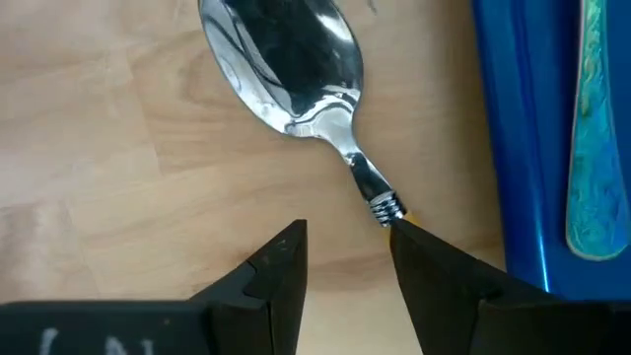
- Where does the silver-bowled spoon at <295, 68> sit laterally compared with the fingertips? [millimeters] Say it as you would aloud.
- Left: eighteen millimetres
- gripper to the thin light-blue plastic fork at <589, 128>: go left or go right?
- Right
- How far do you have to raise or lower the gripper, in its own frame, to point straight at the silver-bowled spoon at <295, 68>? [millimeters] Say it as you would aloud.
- Up: fifty-four millimetres
